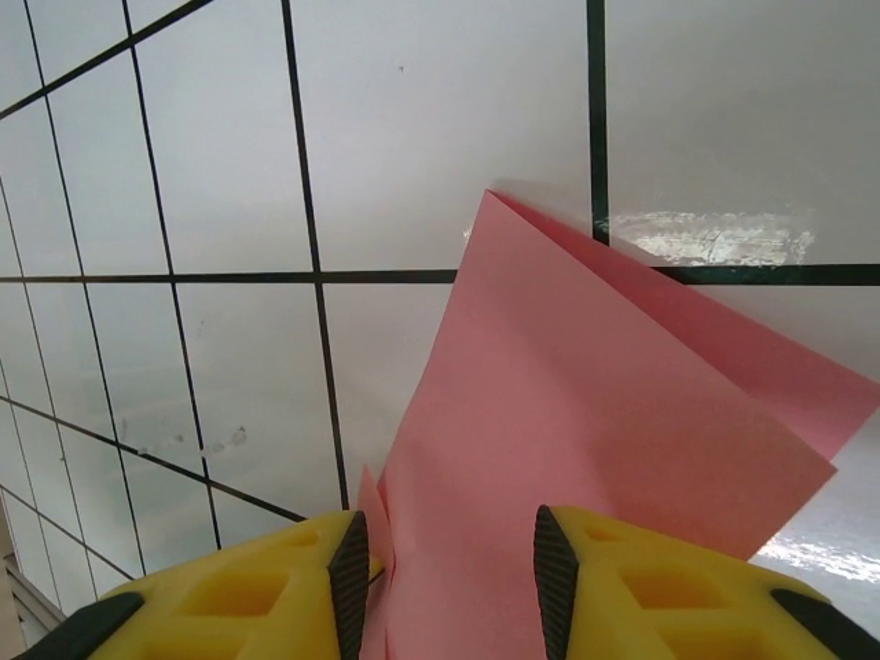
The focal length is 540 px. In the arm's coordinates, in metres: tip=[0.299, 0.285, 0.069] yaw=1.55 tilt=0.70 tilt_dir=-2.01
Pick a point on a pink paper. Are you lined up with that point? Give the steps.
Pink paper: at (557, 398)
Where the gripper would land if it went straight down: (579, 440)
Gap right in the picture ≈ -0.006 m
Gap up in the picture ≈ 0.009 m
Picture right, in the arm's axes = (cos(yaw), sin(yaw)) = (cos(1.55), sin(1.55)) = (0.021, 1.000)
Picture up, in the arm's axes = (-sin(yaw), cos(yaw)) = (-1.000, 0.021)
Move = gap right × picture right + gap up × picture up = -0.006 × (0.021, 1.000) + 0.009 × (-1.000, 0.021) = (-0.009, -0.006) m
Target = tip + move = (0.299, 0.285) + (-0.009, -0.006) = (0.290, 0.279) m
Distance to move = √((-0.009)² + (-0.006)²) = 0.011 m
Lined up (within 0.02 m)? 0.011 < 0.02, so yes
